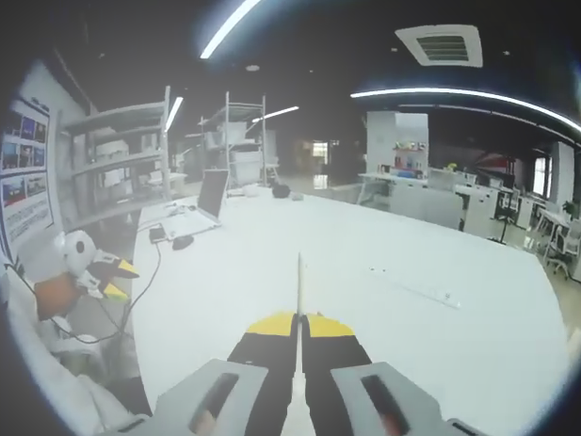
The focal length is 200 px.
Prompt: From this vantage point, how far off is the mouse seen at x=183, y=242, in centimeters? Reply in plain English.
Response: Maybe 67.0 cm.

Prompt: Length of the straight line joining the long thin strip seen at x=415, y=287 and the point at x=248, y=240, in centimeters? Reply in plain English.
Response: It's about 57.7 cm.

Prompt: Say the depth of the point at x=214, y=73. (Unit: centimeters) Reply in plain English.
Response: The point at x=214, y=73 sits about 268.8 cm away.

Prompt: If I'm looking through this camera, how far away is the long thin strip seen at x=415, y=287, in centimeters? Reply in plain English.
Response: That's 40.6 cm.

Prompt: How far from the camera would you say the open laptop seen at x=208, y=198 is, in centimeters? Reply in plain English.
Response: Estimated at 97.2 cm.

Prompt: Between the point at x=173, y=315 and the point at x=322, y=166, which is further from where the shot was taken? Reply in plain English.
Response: It's the point at x=322, y=166.

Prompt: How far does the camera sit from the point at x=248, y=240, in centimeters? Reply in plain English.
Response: Around 72.7 cm.

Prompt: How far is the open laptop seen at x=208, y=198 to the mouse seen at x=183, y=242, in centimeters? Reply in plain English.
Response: Estimated: 36.0 cm.

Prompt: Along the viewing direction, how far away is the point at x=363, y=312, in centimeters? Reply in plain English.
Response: Close to 35.9 cm.

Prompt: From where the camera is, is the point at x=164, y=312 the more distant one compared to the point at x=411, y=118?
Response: no

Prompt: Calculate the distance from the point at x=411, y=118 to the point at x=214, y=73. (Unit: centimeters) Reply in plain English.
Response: Just about 395.3 cm.

